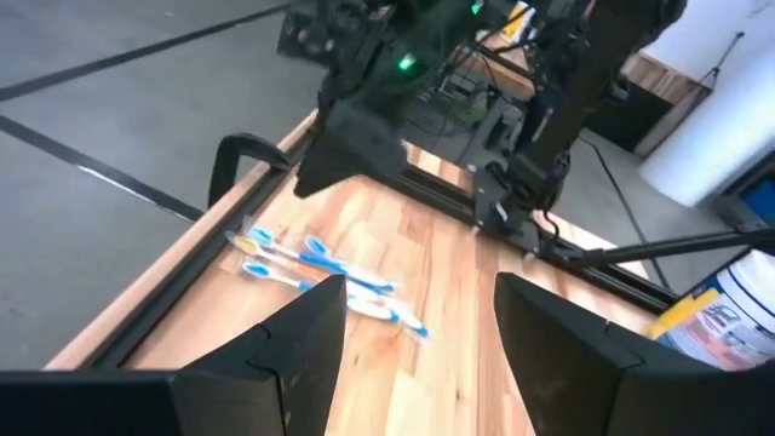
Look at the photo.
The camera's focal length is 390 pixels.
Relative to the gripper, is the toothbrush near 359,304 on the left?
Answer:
Yes
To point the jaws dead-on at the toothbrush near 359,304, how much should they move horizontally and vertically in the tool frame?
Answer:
4.7 cm left, 19.2 cm down
